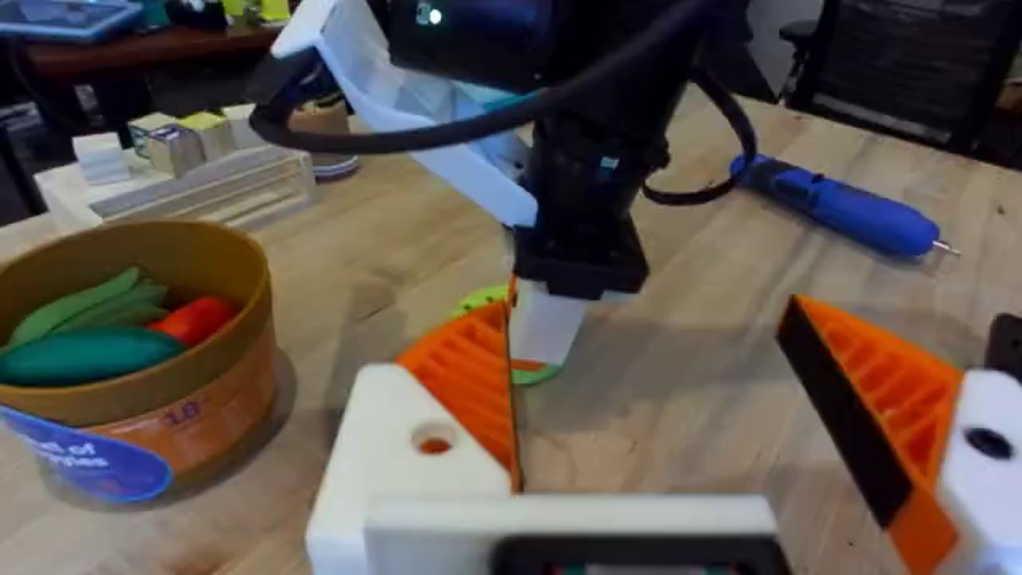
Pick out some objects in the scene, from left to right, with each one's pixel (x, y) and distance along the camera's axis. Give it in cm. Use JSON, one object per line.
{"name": "green toy vegetable", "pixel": [37, 325], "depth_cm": 28.8}
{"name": "green toy vegetable", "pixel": [87, 355], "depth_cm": 25.6}
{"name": "wooden block", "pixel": [101, 162], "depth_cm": 45.0}
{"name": "wooden block", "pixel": [138, 128], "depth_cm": 47.9}
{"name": "green toy vegetable", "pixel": [141, 304], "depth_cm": 33.4}
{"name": "wooden block", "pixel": [174, 149], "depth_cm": 46.9}
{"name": "red toy vegetable", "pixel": [198, 320], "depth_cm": 32.7}
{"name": "brown bucket", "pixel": [202, 409], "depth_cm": 27.8}
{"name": "wooden block", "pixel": [214, 131], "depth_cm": 49.8}
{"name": "wooden block", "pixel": [245, 138], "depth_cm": 51.8}
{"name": "green round object", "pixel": [484, 296], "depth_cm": 43.2}
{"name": "blue electric screwdriver", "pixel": [893, 229], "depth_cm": 53.2}
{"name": "black office chair", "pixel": [933, 72], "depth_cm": 144.3}

